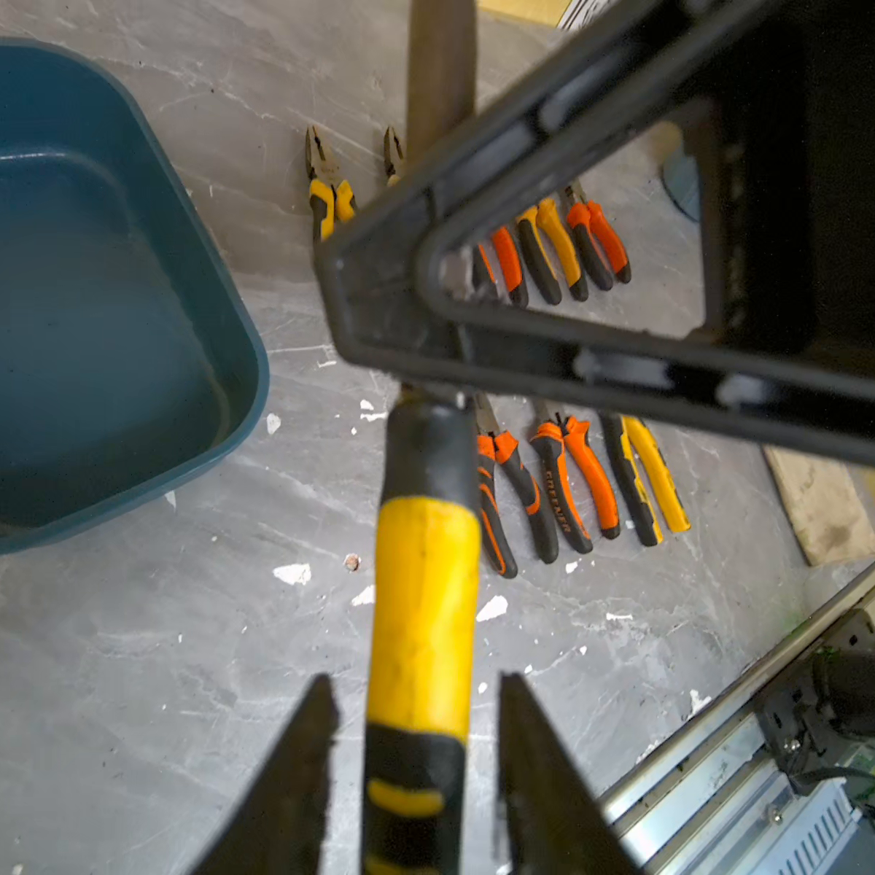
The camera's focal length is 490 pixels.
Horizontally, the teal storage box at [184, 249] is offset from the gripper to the left.
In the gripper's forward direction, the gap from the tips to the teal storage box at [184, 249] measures 0.238 meters.
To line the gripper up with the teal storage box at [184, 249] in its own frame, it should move 0.133 meters to the left and 0.044 meters up.
